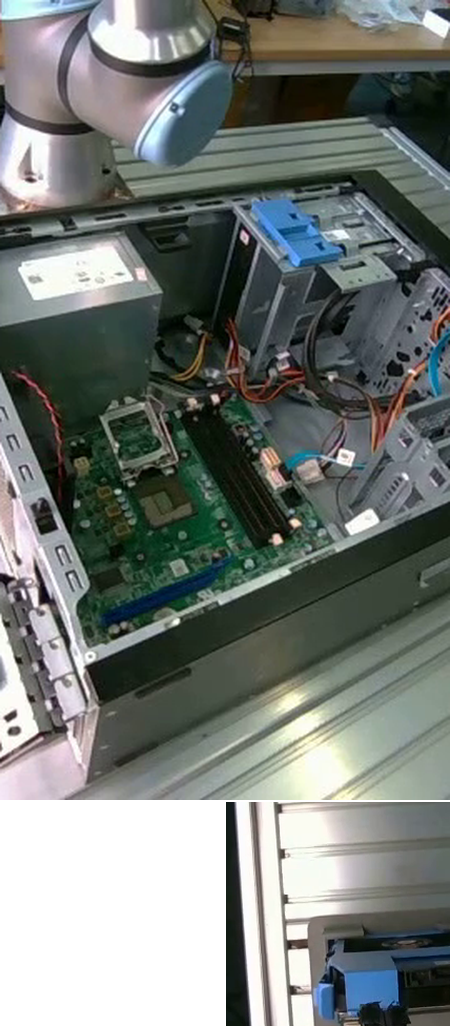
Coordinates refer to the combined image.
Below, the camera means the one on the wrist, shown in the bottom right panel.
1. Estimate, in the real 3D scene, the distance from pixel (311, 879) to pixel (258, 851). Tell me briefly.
The distance of pixel (311, 879) from pixel (258, 851) is about 2.1 inches.
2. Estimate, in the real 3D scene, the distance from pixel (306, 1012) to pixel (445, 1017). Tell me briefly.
The distance of pixel (306, 1012) from pixel (445, 1017) is about 4.7 inches.
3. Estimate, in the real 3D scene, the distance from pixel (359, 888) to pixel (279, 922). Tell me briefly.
The distance of pixel (359, 888) from pixel (279, 922) is about 2.9 inches.
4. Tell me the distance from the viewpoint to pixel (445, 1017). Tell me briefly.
The z-distance from the camera to pixel (445, 1017) is 14.1 inches.
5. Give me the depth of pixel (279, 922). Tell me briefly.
The camera sees pixel (279, 922) at a depth of 14.3 inches.
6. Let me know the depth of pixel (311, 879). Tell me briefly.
The distance between the lens and pixel (311, 879) is 14.2 inches.
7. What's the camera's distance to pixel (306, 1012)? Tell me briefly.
Seen from the camera, pixel (306, 1012) lies at a depth of 14.5 inches.
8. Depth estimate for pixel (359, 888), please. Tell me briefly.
Pixel (359, 888) is at a depth of 14.1 inches.
